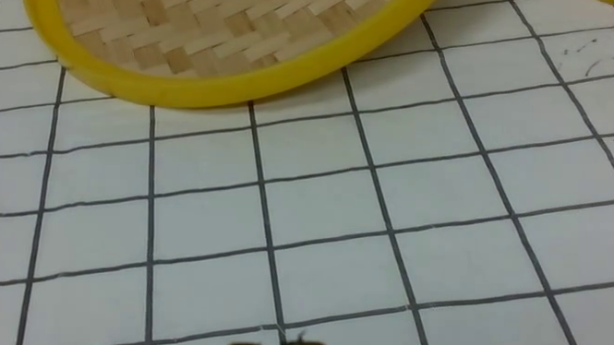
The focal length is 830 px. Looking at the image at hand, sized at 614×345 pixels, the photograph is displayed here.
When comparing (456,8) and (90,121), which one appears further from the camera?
(456,8)

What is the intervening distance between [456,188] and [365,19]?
9.1 centimetres

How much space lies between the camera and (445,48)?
418 mm

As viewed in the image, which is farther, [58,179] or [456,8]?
[456,8]

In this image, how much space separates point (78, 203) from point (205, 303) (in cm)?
8.3

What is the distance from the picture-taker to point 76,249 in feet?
1.074

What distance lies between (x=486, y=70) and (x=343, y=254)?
136 mm

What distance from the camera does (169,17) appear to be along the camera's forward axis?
440 mm

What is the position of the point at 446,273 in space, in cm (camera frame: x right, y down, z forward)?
(5.1, 3.7, 30.6)

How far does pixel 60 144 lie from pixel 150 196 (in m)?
0.061

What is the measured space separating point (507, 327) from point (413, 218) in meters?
0.061

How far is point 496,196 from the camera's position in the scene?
0.336 metres

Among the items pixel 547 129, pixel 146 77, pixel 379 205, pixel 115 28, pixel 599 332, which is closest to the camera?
pixel 599 332

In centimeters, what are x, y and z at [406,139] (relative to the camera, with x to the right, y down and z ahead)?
(4.3, -1.4, 36.7)

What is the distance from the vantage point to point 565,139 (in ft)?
1.182

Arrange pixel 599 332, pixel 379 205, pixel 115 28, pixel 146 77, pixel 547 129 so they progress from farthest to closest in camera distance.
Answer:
1. pixel 115 28
2. pixel 146 77
3. pixel 547 129
4. pixel 379 205
5. pixel 599 332

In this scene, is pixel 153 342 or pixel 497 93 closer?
pixel 153 342

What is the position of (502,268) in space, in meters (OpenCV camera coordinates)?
(0.071, 0.035, 0.307)

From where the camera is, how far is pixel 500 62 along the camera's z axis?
1.331 ft

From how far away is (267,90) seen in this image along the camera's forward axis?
380 mm

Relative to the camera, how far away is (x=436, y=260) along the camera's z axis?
1.022 ft

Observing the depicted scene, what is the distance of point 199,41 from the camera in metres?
0.422

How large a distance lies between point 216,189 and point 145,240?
0.039 meters
